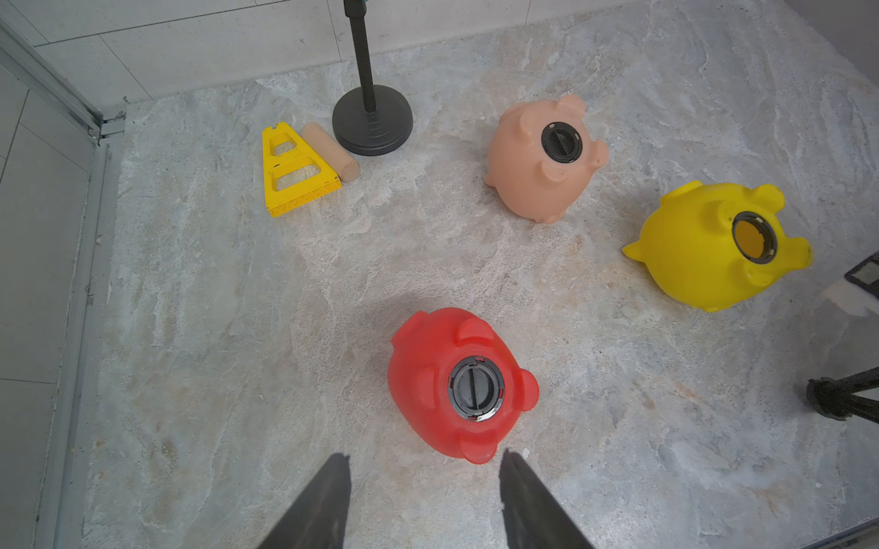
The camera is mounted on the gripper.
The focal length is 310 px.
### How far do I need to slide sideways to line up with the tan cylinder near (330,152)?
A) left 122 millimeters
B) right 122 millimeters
A)

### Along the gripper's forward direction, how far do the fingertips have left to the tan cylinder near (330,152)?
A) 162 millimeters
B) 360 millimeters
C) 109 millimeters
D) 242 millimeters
B)

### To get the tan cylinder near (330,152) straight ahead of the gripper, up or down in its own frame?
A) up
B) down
A)

